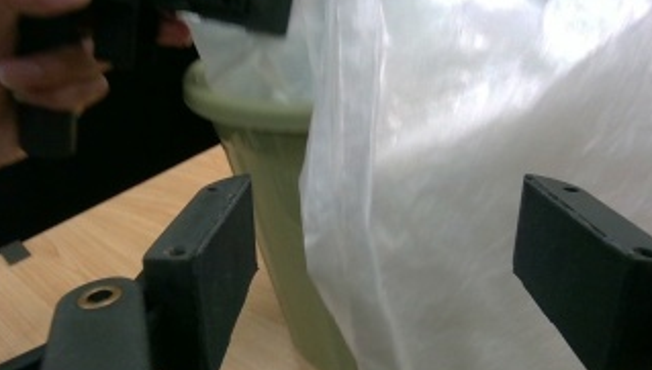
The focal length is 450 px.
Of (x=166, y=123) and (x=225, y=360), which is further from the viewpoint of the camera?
(x=166, y=123)

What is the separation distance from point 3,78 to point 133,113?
113.0cm

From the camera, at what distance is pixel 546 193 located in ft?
0.290

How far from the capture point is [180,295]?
0.072 meters

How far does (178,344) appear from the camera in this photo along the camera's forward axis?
7.4cm

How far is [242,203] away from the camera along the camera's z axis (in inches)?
3.82

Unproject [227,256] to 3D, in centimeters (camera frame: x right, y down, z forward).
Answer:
(-1.9, 1.4, 8.6)

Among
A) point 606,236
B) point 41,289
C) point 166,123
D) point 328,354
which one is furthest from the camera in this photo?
point 166,123

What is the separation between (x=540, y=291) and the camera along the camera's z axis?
0.303 feet

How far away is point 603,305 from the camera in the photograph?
70 mm

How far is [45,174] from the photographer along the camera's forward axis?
3.659 ft

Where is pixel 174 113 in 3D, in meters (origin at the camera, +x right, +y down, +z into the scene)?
(-0.448, -0.214, 1.341)

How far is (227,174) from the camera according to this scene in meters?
0.585

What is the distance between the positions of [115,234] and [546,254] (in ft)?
1.615

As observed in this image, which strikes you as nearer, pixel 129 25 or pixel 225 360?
pixel 129 25

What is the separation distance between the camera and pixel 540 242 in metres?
0.091

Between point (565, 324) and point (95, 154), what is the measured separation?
129.0 cm

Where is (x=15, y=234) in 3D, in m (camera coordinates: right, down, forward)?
(-0.742, 0.117, 1.093)

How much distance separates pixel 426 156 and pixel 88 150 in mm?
1217

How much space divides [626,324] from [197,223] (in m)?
0.073

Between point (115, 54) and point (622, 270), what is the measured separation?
204mm

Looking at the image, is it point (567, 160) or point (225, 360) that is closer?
point (567, 160)

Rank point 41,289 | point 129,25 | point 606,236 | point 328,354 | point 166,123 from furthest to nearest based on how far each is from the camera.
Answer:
point 166,123 → point 41,289 → point 328,354 → point 129,25 → point 606,236
